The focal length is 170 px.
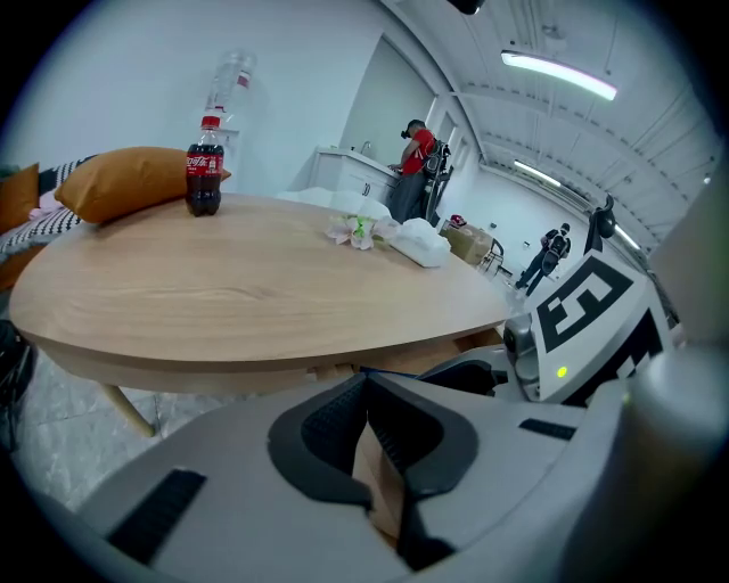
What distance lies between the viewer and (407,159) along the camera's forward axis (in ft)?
4.65

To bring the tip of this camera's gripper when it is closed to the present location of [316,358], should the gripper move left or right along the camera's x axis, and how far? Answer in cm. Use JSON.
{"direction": "left", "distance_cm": 3.9}

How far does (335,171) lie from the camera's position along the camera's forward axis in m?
1.26

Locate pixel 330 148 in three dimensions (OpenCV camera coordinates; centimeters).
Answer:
(-28.4, -123.6, 123.3)

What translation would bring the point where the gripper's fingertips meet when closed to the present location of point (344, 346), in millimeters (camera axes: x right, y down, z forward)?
(-21, -14, 8)

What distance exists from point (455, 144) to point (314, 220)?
423.0 centimetres

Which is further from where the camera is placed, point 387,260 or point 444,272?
point 444,272

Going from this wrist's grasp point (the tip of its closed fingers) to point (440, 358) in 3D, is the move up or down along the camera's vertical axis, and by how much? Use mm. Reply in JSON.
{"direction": "down", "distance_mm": 68}

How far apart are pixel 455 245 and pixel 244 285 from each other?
3368mm

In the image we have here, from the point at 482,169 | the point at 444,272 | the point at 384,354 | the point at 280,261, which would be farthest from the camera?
the point at 482,169

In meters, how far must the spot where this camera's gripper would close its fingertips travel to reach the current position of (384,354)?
0.03

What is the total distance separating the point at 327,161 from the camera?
4.241 feet

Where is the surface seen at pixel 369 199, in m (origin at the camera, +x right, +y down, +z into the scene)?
(0.042, -0.659, 1.161)

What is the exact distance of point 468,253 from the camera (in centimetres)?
272.1

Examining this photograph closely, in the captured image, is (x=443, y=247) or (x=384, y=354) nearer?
(x=384, y=354)

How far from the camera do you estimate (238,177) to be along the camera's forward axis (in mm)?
1078

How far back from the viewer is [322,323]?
128 mm

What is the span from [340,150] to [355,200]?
517 mm

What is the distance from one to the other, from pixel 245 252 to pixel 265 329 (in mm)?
116

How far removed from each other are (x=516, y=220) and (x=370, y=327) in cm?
556.7

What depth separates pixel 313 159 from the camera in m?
1.40

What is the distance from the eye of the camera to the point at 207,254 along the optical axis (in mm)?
143

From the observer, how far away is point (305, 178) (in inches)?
58.09

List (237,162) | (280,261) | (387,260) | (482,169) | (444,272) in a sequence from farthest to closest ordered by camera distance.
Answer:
(482,169) > (237,162) > (444,272) > (387,260) > (280,261)

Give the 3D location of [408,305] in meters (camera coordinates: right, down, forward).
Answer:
(0.049, 0.017, 0.187)

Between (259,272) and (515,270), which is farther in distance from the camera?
(515,270)

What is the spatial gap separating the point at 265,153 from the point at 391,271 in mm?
1652
